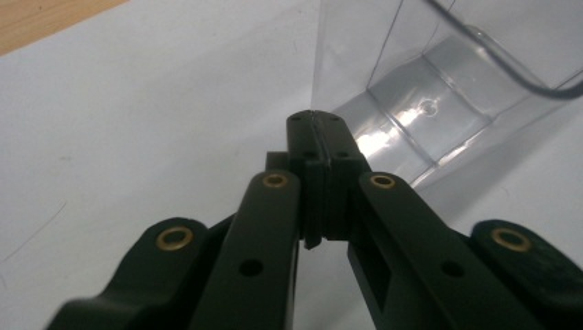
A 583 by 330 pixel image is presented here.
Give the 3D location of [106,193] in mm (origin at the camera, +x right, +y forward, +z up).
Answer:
(-89, 144, -14)

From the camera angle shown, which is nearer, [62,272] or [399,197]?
[399,197]

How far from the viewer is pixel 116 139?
155mm

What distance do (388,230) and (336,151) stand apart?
3.4 centimetres

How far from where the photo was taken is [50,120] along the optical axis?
0.159 metres

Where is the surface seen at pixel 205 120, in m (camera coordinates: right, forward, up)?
(-0.045, 0.159, 0.024)

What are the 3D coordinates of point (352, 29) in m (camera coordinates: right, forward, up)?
(0.039, 0.183, 0.083)

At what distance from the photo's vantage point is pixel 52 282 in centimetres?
12.9

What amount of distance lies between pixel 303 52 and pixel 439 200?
0.110 m

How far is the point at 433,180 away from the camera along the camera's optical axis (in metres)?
0.146

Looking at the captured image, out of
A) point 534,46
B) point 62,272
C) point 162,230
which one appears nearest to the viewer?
point 162,230

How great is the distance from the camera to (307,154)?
93 mm

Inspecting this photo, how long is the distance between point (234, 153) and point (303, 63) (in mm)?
67

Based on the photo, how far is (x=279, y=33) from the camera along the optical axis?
181mm

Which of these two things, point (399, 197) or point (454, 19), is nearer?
point (399, 197)

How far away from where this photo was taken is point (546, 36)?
0.180m

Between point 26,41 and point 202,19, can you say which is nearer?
point 202,19

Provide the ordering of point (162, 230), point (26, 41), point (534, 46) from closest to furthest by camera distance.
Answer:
point (162, 230)
point (534, 46)
point (26, 41)

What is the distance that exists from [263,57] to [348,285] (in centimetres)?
13.1

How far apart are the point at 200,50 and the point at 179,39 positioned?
0.052 feet

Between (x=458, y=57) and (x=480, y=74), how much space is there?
0.016 m

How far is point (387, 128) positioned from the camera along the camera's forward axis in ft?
0.516

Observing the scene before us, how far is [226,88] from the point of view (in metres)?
0.166
